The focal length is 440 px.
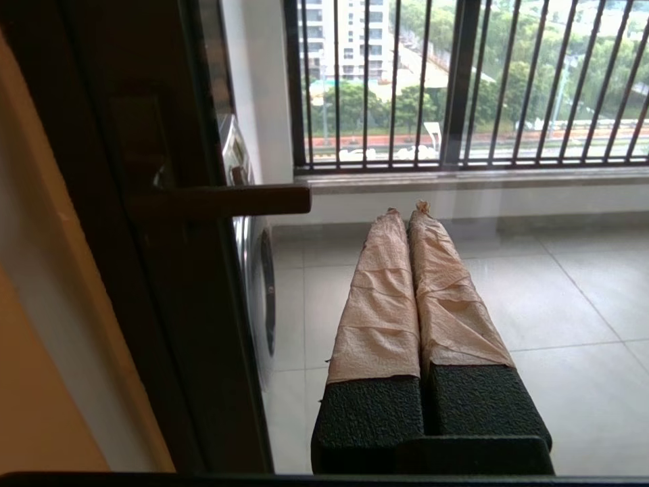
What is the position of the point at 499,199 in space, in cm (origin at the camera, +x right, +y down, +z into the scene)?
(92.0, -23.2, 222.0)

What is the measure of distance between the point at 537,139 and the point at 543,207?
360 mm

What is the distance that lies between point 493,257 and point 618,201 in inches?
32.80

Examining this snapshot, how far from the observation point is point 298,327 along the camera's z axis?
175.3cm

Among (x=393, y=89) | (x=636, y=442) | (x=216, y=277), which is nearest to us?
(x=216, y=277)

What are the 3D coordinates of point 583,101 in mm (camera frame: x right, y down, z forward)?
(1272, -703, 2040)

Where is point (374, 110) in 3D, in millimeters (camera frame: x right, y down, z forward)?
(240, -633, 2084)

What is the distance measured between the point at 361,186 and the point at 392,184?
154 mm

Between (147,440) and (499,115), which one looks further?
(499,115)

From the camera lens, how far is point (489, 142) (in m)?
2.18

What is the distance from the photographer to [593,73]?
196.1 cm

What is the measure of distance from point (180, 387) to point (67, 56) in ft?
0.81

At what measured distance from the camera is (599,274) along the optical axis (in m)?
1.95

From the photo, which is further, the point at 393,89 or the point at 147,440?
the point at 393,89

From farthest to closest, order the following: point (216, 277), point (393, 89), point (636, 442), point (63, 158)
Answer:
point (393, 89) → point (636, 442) → point (216, 277) → point (63, 158)

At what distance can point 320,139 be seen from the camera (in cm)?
216.2

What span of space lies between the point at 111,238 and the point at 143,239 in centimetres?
1.8

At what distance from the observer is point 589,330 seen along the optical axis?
5.430 feet

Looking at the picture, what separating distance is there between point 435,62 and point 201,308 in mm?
1935

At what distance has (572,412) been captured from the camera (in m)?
1.36

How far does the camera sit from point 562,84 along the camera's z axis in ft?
6.52

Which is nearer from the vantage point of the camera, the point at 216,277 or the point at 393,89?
the point at 216,277

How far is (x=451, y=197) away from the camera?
2.21 m
